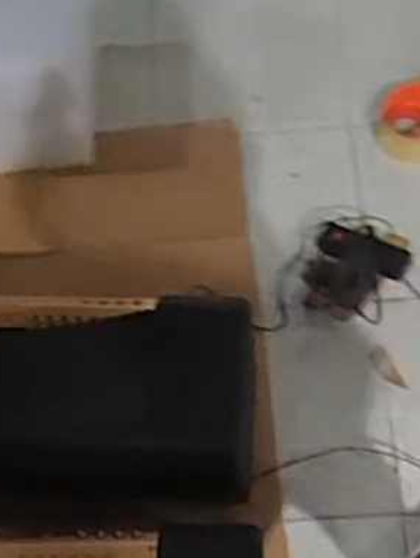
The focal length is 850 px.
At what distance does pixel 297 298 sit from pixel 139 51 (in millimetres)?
615

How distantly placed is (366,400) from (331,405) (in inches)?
2.35

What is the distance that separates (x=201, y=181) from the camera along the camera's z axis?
1600mm

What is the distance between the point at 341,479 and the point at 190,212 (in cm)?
56.4

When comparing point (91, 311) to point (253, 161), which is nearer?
point (91, 311)

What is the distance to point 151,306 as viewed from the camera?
1.188 m

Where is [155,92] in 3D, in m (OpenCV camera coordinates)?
(-0.110, -0.370, 1.755)

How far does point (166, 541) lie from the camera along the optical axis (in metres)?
1.052

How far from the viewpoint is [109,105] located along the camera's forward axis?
1.757 metres

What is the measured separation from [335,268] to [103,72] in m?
0.625

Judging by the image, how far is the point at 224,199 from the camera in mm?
1600

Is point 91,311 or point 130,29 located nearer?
point 91,311

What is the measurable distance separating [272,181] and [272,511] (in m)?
0.606

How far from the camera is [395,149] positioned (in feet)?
5.124

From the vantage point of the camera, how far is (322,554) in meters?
1.314

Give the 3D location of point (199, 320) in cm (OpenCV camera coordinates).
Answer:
(-1.5, 6.0, 120.6)

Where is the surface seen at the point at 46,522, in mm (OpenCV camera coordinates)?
(-275, 407, 1379)

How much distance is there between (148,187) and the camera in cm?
157.6

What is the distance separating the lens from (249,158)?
159.8 centimetres

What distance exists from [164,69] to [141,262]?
417 millimetres
